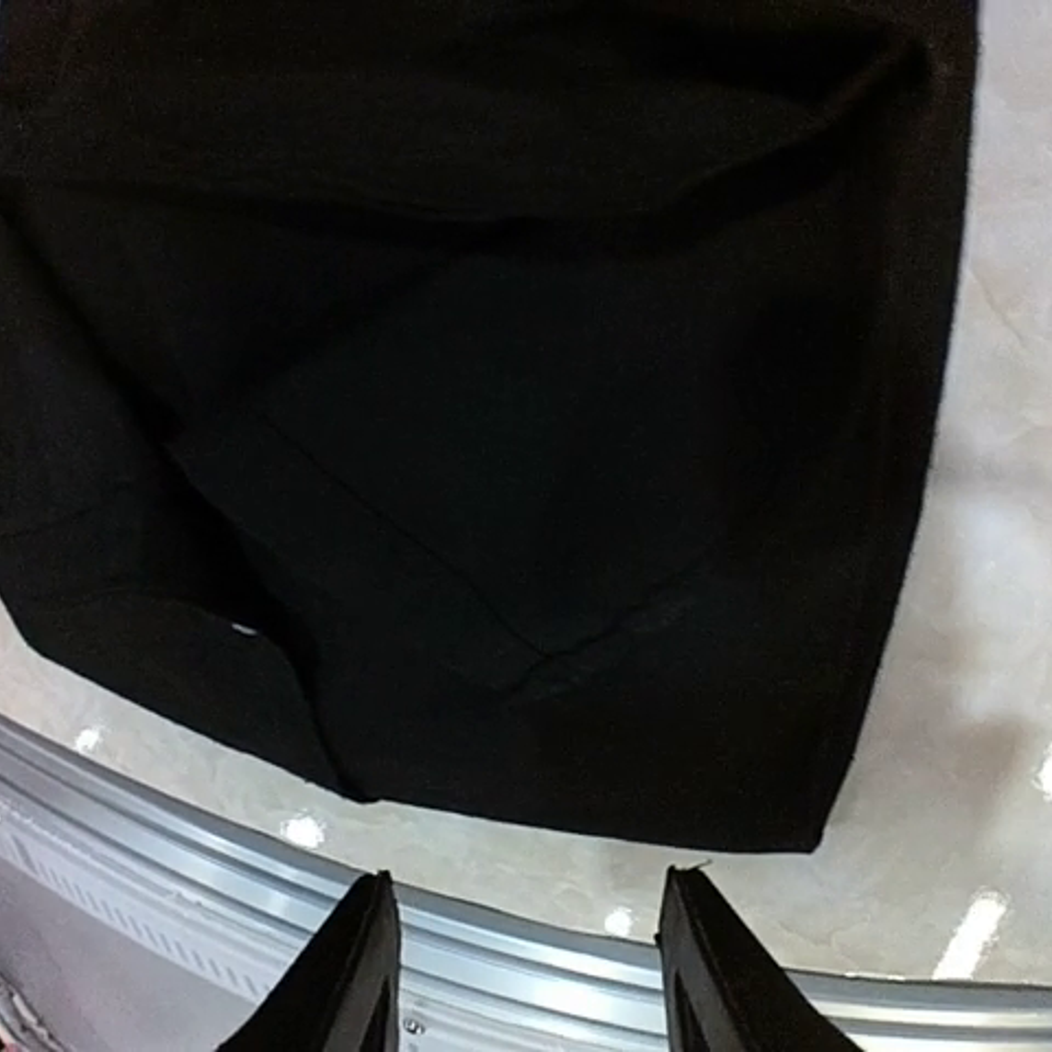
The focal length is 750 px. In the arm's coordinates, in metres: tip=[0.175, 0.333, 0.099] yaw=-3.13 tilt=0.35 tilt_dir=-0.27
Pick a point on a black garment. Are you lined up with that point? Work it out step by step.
Black garment: pixel (481, 351)
Where the gripper would land: (634, 670)
Offset right in the picture ≈ -0.029 m
Offset up in the picture ≈ 0.065 m
Picture right, in the arm's axes = (cos(yaw), sin(yaw)) = (cos(-3.13), sin(-3.13)) = (-1.000, -0.012)
Picture up, in the arm's axes = (-sin(yaw), cos(yaw)) = (0.012, -1.000)
Move = offset right × picture right + offset up × picture up = -0.029 × (-1.000, -0.012) + 0.065 × (0.012, -1.000) = (0.030, -0.065) m
Target = tip + move = (0.175, 0.333) + (0.030, -0.065) = (0.205, 0.268) m
Distance to move = √(0.030² + (-0.065)²) = 0.072 m
Lined up (within 0.02 m)? 0.072 ≥ 0.02, so no
